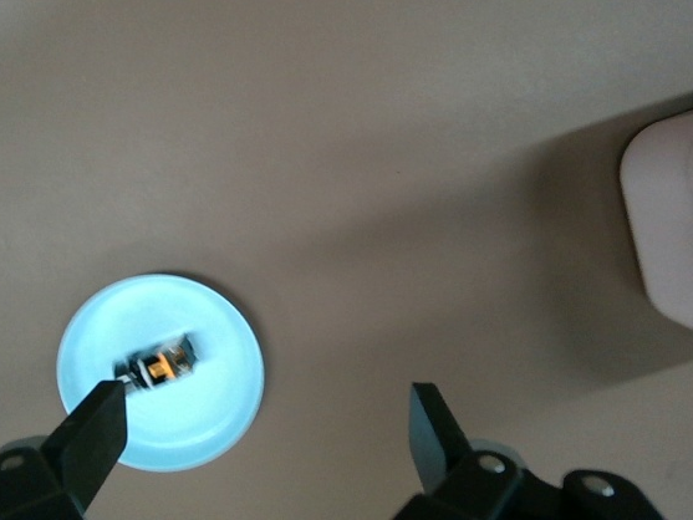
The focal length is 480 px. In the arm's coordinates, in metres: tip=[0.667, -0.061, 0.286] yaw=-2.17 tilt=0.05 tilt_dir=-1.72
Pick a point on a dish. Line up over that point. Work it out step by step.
Dish: at (214, 414)
Spot straight below the gripper: (274, 273)
Gap right in the picture ≈ -0.059 m
Gap up in the picture ≈ -0.132 m
Picture right, in the arm's axes = (cos(yaw), sin(yaw)) = (cos(-2.17), sin(-2.17)) = (-0.564, -0.826)
Picture up, in the arm's axes = (-sin(yaw), cos(yaw)) = (0.826, -0.564)
Move = gap right · picture right + gap up · picture up = -0.059 · (-0.564, -0.826) + (-0.132) · (0.826, -0.564) = (-0.076, 0.123) m
Target = tip + move = (0.667, -0.061) + (-0.076, 0.123) = (0.591, 0.062) m
Length of the move = √((-0.076)² + 0.123²) = 0.145 m
Lined up before moving (within 0.02 m)? 0.145 ≥ 0.02, so no
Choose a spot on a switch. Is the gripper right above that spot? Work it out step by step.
Switch: at (159, 363)
Spot straight below the gripper: (274, 273)
Gap right in the picture ≈ -0.101 m
Gap up in the picture ≈ -0.072 m
Picture right, in the arm's axes = (cos(yaw), sin(yaw)) = (cos(-2.17), sin(-2.17)) = (-0.564, -0.826)
Picture up, in the arm's axes = (-sin(yaw), cos(yaw)) = (0.826, -0.564)
Move = gap right · picture right + gap up · picture up = -0.101 · (-0.564, -0.826) + (-0.072) · (0.826, -0.564) = (-0.003, 0.124) m
Target = tip + move = (0.667, -0.061) + (-0.003, 0.124) = (0.664, 0.063) m
Length of the move = √((-0.003)² + 0.124²) = 0.124 m
Lined up (within 0.02 m)? 0.124 ≥ 0.02, so no
